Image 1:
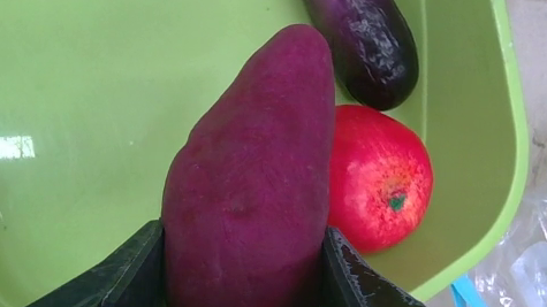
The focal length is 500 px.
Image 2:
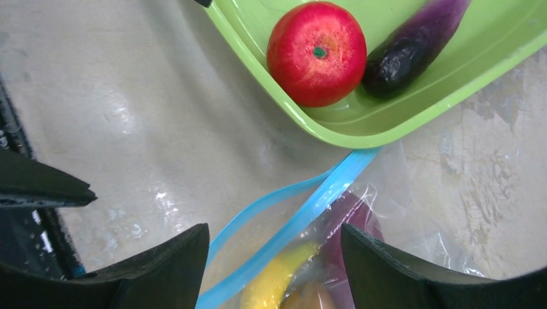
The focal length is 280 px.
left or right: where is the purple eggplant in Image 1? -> Right.
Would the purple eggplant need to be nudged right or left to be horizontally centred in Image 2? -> Left.
